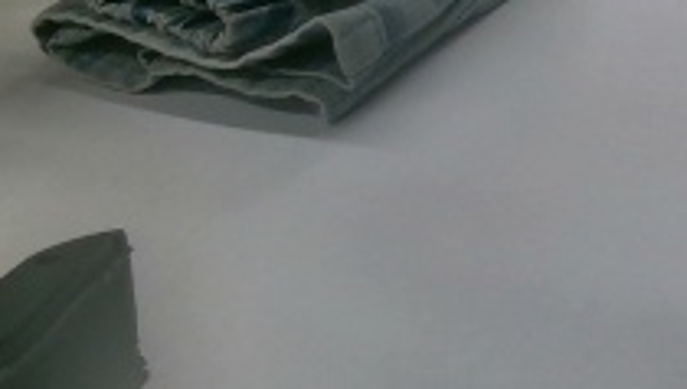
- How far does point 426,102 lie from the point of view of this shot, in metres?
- around 0.255 metres
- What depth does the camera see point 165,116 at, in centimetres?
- around 28.2 centimetres
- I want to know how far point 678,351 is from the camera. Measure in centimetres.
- around 15.6 centimetres
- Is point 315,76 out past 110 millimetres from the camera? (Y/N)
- Y
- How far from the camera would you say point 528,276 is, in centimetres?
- around 18.3 centimetres
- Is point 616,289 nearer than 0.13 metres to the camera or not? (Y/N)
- N
